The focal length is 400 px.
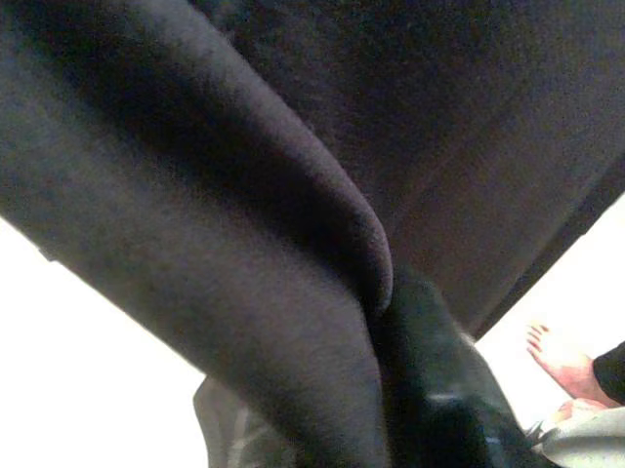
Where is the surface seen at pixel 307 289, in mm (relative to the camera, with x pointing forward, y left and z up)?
(60, 1, -8)

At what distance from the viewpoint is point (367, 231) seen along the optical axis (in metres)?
0.064

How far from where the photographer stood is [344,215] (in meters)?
0.061

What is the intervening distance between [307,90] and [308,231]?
23 mm

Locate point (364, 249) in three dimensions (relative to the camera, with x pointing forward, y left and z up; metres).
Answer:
(0.065, -0.008, -0.002)

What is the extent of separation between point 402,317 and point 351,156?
0.030 m

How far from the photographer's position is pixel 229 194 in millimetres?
59

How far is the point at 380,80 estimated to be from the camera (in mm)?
67

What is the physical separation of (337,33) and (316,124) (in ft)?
0.047

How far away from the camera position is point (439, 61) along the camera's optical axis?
0.068 m

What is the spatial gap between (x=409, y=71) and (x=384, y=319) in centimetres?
4.3

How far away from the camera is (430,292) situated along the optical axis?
2.88 inches

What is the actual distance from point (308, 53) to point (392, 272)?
3.9 cm

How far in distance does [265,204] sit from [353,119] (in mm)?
23

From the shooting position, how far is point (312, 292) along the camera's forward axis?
0.060 meters

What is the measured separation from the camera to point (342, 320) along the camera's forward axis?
0.062m

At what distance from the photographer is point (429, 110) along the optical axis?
7.4 centimetres

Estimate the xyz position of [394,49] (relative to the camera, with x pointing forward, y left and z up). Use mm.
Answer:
(65, -13, 31)
